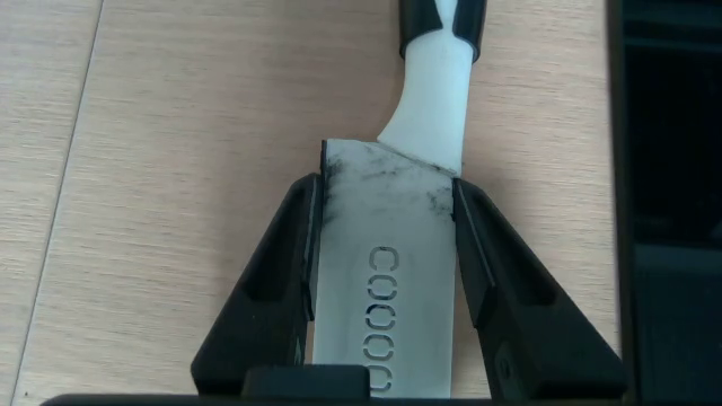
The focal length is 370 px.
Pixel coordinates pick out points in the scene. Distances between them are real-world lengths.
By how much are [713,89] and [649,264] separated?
7.9cm

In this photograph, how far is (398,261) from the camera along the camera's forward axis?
12.1 cm

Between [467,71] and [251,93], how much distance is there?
85 millimetres

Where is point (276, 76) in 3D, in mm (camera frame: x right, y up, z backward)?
(-33, 52, -150)

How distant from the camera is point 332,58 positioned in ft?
0.50

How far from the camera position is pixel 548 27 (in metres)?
0.15

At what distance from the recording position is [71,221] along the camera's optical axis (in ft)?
0.45

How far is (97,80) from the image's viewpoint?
148mm

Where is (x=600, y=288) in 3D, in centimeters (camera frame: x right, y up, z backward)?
(9.0, -3.1, -13.5)

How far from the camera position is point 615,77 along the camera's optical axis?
0.15 meters

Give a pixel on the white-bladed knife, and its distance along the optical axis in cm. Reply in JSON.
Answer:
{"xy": [389, 244], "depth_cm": 12.3}

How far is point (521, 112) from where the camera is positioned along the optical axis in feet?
0.48

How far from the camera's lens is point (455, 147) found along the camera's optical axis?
0.444 ft

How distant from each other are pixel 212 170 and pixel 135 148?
3.2 centimetres
